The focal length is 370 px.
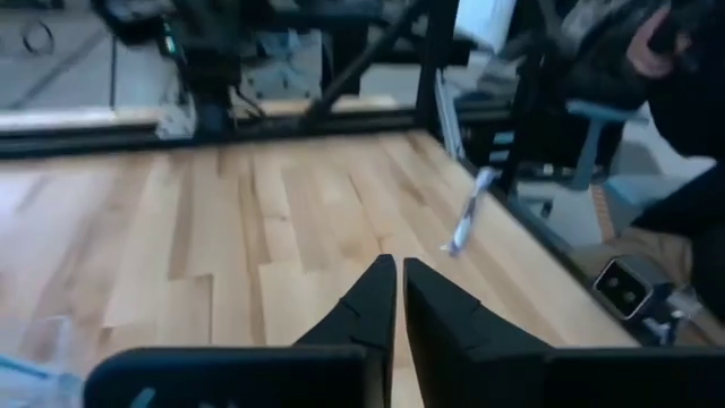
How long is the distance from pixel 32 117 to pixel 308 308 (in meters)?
0.583

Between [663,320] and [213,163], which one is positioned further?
[213,163]

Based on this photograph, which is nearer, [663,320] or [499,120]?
[663,320]

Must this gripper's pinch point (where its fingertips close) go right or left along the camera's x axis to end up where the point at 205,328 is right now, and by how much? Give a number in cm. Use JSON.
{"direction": "left", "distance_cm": 14.8}

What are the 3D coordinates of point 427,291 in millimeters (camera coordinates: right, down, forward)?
(14, 19, 81)

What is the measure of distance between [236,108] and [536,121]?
56.8 centimetres

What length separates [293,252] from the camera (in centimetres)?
39.5

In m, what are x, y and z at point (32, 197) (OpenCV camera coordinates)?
(-0.401, -0.011, 0.437)

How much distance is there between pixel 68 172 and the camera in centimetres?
48.3

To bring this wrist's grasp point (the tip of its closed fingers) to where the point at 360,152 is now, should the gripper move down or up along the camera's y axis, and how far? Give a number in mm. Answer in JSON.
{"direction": "up", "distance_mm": 106}

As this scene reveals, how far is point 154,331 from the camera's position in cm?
30.7

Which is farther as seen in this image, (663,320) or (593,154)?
(593,154)

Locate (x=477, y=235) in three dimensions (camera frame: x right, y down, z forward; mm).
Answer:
(134, 34, 439)

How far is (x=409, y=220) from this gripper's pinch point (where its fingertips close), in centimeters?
34.6

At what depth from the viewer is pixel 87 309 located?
31.9 centimetres

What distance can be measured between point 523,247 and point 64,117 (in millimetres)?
715

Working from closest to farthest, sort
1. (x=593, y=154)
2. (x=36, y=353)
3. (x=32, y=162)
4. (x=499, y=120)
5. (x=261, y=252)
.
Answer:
1. (x=36, y=353)
2. (x=261, y=252)
3. (x=32, y=162)
4. (x=499, y=120)
5. (x=593, y=154)

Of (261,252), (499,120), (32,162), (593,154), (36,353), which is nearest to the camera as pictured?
(36,353)

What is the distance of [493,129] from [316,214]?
43.3cm

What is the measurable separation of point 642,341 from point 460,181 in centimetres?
28.4

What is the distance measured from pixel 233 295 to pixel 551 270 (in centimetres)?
33.1

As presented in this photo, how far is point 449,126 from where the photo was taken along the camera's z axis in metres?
0.611

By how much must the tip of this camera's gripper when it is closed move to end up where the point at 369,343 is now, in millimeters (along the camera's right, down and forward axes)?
(-9, 3, -50)

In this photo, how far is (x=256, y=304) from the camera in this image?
338mm

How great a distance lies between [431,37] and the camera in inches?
22.64

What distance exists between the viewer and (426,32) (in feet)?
1.865

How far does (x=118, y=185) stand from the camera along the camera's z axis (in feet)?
1.538
